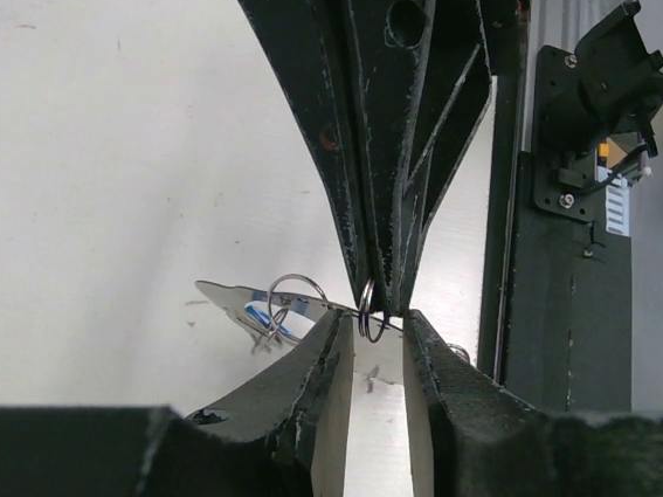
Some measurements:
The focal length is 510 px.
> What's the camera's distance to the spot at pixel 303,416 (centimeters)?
7.4 centimeters
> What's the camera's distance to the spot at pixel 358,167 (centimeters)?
13.0 centimeters
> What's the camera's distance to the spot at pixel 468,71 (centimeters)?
14.6 centimeters
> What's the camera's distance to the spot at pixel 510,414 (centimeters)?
7.1 centimeters
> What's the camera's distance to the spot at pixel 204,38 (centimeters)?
46.2 centimeters
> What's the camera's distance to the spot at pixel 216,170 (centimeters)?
42.9 centimeters
